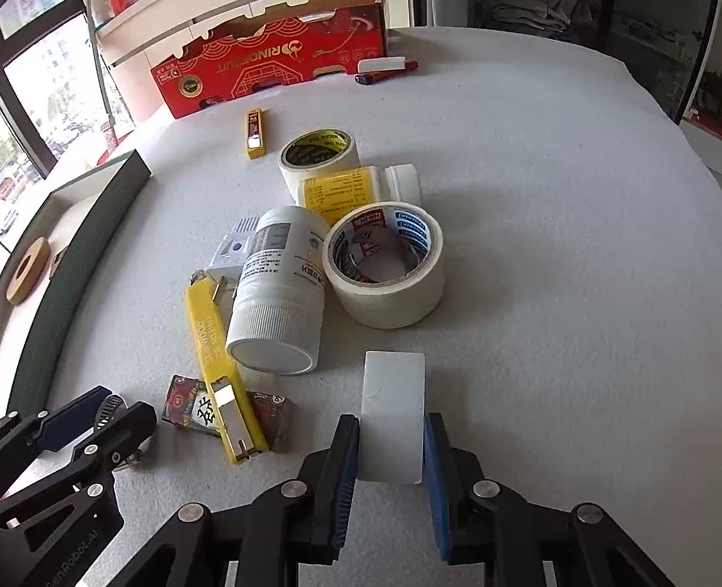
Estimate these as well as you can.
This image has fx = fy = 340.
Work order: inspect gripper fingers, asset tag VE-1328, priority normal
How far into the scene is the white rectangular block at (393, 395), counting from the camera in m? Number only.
0.120
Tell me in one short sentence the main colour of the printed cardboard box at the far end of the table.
The box is mainly red.
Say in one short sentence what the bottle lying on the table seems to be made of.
It seems to be made of plastic.
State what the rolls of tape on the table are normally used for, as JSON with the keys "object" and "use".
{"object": "roll of tape", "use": "sticking or sealing things together"}
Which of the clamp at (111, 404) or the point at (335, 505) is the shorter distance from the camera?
point at (335, 505)
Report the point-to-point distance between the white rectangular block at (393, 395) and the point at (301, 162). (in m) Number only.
0.162
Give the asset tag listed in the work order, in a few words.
VE-1328
